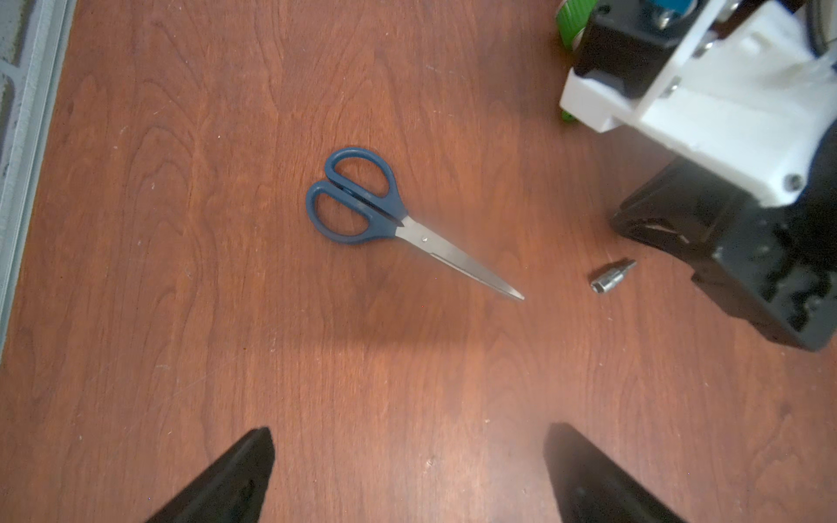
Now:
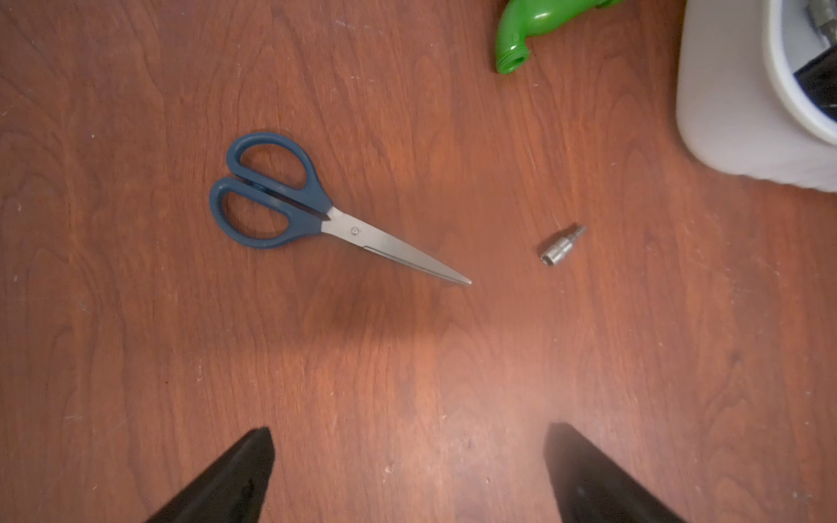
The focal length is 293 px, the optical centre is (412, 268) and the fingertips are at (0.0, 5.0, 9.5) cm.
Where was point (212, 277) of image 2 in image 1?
[296, 263]
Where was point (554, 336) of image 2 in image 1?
[599, 360]
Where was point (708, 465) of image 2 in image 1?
[753, 517]
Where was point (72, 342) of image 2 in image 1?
[173, 301]
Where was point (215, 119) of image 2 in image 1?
[317, 134]
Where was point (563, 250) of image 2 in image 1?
[613, 279]
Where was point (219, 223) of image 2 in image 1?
[310, 217]
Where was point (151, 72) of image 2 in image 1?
[272, 92]
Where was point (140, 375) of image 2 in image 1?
[223, 338]
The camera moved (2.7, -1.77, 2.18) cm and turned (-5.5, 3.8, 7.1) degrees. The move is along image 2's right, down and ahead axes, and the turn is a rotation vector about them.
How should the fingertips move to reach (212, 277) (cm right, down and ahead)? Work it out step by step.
In image 1: (296, 263)
Lens distortion: small
Without the rotation = (296, 263) rotated by (5.5, -3.8, -7.1) degrees = (271, 250)
Parallax in x = 271 - 212 = 59 px
Pixels from centre = 271 - 412 = -141 px
Depth = (focal length * move right - pixels from centre * move ahead) / parallax = (293 * 2.7 - (-141) * 2.18) / 59 = (791.1 - (-307.38)) / 59 = 1098.48 / 59 = 18.6 cm
Right of the camera = (x - centre x) * depth / focal length = (212 - 412) * 18.6 / 293 = -12.7 cm
Down from the camera = (y - centre y) * depth / focal length = (277 - 268) * 18.6 / 293 = 0.6 cm
Offset = (right, down, depth) - fingertips = (-12.7, 0.6, 18.6) - (0.0, 5.0, 9.5) = (-12.7, -4.4, 9.1) cm
Would the fingertips close on that exact spot? no
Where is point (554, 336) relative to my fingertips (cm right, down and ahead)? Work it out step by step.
In image 1: (599, 360)
Lens distortion: small
Without the rotation = (599, 360) rotated by (5.5, -3.8, -7.1) degrees = (577, 306)
Parallax in y = 306 - 336 = -30 px
Pixels from centre = 306 - 268 = 38 px
Depth = (focal length * move down - pixels from centre * move ahead) / parallax = (293 * (-1.77) - 38 * 2.18) / (-30) = (-518.61 - 82.84) / (-30) = -601.45 / (-30) = 20.0 cm
Right of the camera: about 9.7 cm
Down from the camera: about 4.3 cm
Offset = (right, down, depth) - fingertips = (9.7, 4.3, 20.0) - (0.0, 5.0, 9.5) = (9.7, -0.7, 10.5) cm
Would the fingertips close on that exact spot? no
